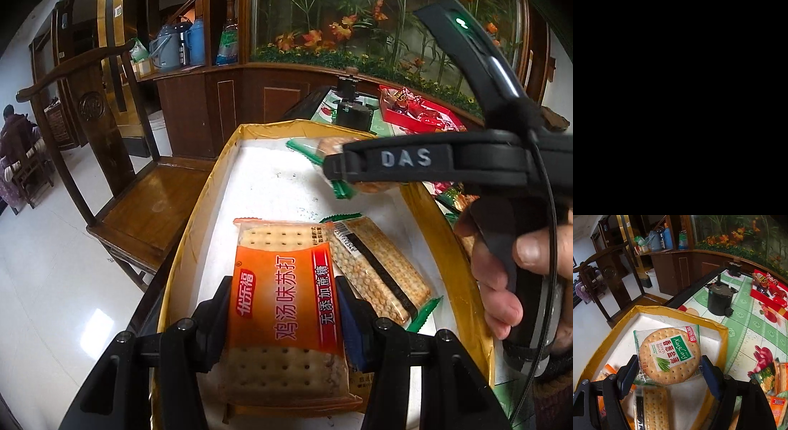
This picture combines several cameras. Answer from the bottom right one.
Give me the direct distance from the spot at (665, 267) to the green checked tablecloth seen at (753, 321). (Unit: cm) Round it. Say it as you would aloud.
one hundred thirty-six centimetres
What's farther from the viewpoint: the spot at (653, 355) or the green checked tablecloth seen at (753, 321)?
the green checked tablecloth seen at (753, 321)
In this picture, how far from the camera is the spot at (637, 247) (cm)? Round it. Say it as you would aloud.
one hundred twenty-nine centimetres
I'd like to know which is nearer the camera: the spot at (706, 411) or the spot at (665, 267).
the spot at (706, 411)
